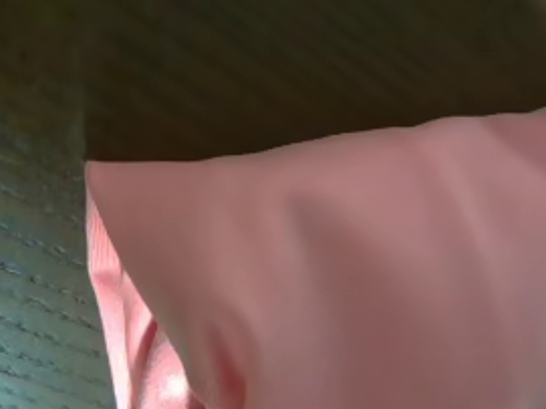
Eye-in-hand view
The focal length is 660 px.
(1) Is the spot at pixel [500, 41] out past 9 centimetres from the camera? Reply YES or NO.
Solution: YES
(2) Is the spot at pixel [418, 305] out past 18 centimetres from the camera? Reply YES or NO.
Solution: NO
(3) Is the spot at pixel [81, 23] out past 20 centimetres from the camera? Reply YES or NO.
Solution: NO
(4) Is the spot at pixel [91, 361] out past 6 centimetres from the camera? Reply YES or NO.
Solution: YES
